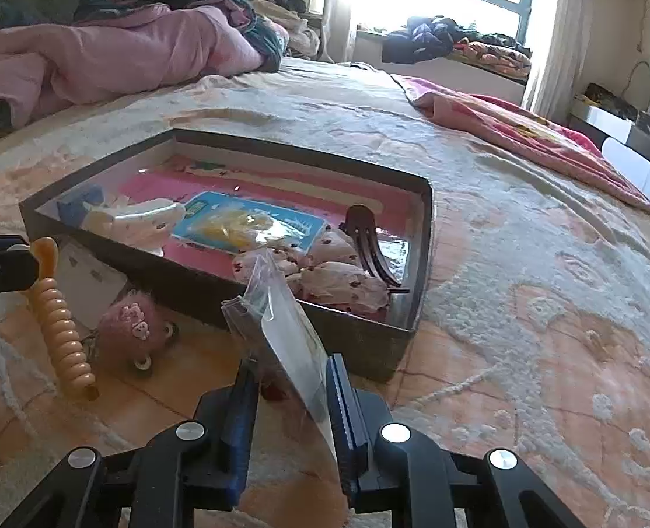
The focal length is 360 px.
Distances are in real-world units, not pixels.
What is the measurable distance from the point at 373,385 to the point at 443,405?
41 millimetres

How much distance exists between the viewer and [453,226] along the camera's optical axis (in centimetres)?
35.0

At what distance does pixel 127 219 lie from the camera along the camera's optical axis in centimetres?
19.5

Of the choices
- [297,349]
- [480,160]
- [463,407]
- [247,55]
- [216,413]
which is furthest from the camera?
[247,55]

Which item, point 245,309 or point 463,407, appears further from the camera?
point 463,407

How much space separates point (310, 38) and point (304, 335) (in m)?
2.413

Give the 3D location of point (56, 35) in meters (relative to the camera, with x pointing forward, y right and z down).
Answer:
(0.483, -0.556, -0.504)

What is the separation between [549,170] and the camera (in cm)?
65.6

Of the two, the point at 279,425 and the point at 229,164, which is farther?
the point at 229,164

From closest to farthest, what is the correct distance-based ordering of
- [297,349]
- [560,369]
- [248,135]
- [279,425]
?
[297,349] < [279,425] < [560,369] < [248,135]

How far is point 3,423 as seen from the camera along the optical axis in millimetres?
108

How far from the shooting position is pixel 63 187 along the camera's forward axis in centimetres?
24.8

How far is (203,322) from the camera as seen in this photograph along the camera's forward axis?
19.4 cm

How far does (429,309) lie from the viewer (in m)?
0.240

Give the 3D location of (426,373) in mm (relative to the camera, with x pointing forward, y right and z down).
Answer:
(192, 58, 61)

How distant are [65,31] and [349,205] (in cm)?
74.1

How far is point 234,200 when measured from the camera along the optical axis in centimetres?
31.3

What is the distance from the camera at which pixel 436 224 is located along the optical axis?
349 millimetres

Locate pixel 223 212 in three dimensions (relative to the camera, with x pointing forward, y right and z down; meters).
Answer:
(0.264, -0.077, -0.040)

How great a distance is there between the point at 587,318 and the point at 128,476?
343 mm

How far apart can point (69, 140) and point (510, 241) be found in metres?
0.621

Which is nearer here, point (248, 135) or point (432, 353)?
point (432, 353)

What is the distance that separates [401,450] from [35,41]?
91.1cm
